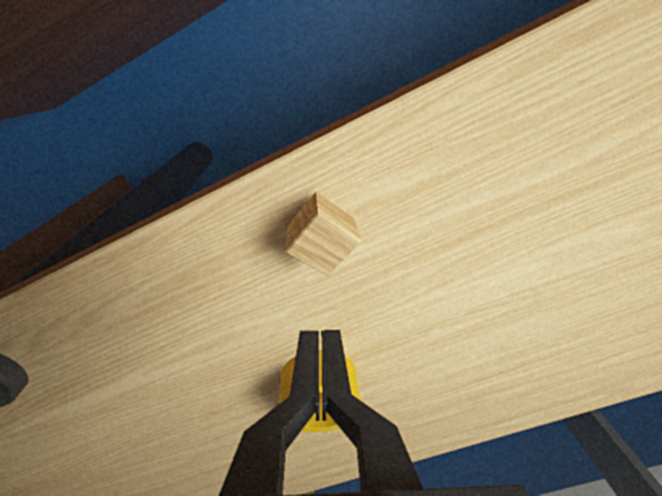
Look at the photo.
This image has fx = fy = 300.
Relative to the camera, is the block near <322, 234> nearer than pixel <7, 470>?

yes

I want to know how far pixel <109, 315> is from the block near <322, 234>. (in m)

approximately 0.244 m

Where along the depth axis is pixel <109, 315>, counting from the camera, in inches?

approximately 11.8 in

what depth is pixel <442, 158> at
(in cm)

approximately 23.9 cm

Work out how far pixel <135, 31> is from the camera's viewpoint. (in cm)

approximately 66.9 cm

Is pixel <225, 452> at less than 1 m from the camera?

yes

